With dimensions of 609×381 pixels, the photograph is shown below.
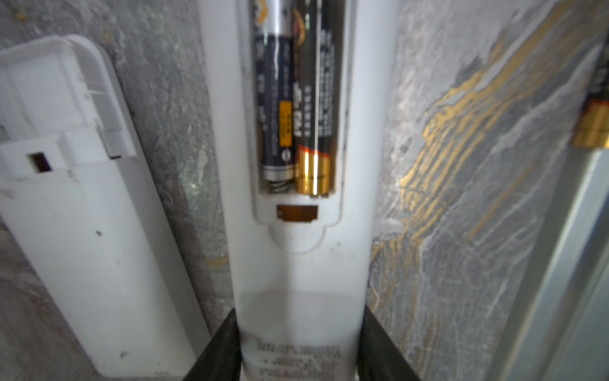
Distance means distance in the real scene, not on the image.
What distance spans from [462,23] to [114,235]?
12.5cm

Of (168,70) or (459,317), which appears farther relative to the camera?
(459,317)

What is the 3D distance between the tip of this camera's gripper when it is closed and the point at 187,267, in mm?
53

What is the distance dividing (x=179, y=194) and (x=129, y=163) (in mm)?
19

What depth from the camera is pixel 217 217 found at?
8.7cm

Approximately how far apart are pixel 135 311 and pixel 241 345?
0.043m

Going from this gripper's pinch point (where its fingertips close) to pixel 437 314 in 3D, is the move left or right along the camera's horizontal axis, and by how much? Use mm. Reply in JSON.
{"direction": "right", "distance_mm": 61}

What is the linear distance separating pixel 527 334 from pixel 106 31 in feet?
0.639

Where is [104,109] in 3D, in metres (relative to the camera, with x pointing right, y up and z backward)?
(-0.062, 0.027, -0.069)

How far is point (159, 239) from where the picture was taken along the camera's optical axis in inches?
3.22

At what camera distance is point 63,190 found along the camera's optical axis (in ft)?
0.226

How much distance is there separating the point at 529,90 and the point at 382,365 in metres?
0.089

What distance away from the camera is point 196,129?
0.252ft

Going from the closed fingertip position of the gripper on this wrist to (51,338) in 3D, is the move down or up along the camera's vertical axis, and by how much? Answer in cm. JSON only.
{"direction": "down", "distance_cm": 2.5}

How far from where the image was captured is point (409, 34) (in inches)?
2.47

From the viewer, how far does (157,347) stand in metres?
0.088

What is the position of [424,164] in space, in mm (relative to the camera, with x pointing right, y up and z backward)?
(44, 10, -74)

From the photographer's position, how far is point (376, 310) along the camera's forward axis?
95 mm

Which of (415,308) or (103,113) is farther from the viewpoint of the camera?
(415,308)

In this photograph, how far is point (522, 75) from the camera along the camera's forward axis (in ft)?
0.208

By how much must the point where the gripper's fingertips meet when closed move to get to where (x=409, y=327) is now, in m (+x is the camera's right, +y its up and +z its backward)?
(0.051, -0.004, -0.002)

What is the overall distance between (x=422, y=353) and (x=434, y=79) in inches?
4.30

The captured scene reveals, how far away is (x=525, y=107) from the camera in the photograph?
66mm

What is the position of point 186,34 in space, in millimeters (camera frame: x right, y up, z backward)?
(-36, 48, -68)
